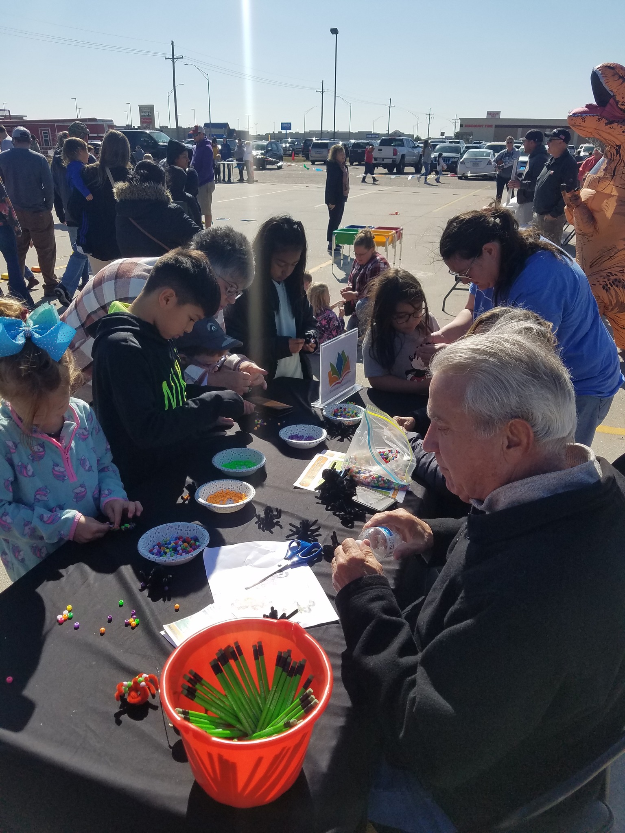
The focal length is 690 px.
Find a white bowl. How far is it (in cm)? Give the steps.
Pixel: (167, 534)
Edge pixels: (136, 548), (209, 535)
Size in pixels = √((209 - 136)² + (548 - 535)²) = 74 px
Actual size ≈ 14.6 cm
Distance from the camera = focal length × actual size / size in pixels = 690 × 14.6 / 74 = 136.1 cm
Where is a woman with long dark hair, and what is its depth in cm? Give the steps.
Pixel: (276, 303)
Edge pixels: (272, 378), (278, 216)
Size in pixels = √((278 - 272)² + (378 - 216)²) = 162 px
Actual size ≈ 57.3 cm
Distance from the camera = focal length × actual size / size in pixels = 690 × 57.3 / 162 = 244.1 cm
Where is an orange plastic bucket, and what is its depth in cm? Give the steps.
Pixel: (244, 757)
Edge pixels: (239, 805), (251, 619)
Size in pixels = √((251 - 239)² + (805 - 619)²) = 186 px
Actual size ≈ 24.7 cm
Distance from the camera = focal length × actual size / size in pixels = 690 × 24.7 / 186 = 91.6 cm
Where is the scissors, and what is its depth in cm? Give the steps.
Pixel: (294, 558)
Edge pixels: (245, 588), (320, 544)
Size in pixels = √((320 - 245)² + (588 - 544)²) = 87 px
Actual size ≈ 17.3 cm
Distance from the camera = focal length × actual size / size in pixels = 690 × 17.3 / 87 = 137.2 cm
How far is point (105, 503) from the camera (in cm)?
145.8
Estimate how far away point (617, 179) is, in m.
3.068
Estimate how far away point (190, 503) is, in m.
1.525
